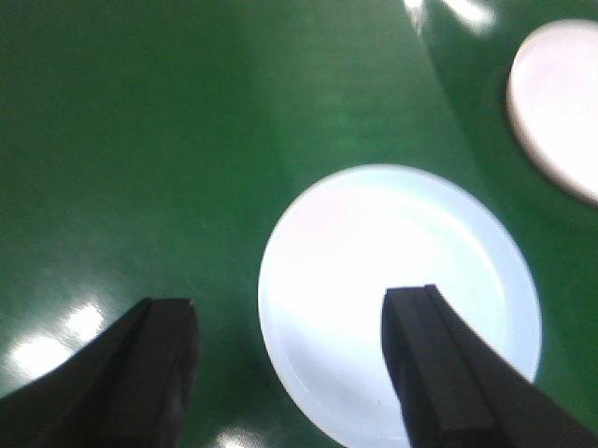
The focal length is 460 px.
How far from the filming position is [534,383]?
0.316m

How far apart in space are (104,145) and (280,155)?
0.123 m

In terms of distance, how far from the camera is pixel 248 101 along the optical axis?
1.147ft

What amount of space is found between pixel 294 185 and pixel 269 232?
0.041 metres

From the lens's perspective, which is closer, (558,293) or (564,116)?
(558,293)

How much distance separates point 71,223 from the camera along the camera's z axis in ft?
0.969

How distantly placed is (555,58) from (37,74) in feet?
1.409

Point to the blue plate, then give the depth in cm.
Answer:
(355, 253), 32.2 cm

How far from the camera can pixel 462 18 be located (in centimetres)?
42.1

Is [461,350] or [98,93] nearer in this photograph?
[461,350]

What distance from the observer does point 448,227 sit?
335 mm

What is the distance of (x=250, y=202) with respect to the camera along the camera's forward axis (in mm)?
323

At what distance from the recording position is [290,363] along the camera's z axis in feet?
0.927

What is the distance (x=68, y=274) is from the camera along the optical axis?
0.285 m

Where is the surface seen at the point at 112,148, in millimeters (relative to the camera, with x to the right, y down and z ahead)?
(-120, -38, 317)

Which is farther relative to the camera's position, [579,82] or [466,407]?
[579,82]

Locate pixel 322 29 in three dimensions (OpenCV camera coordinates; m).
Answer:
(0.029, -0.146, 0.387)

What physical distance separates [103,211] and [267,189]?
0.110 meters
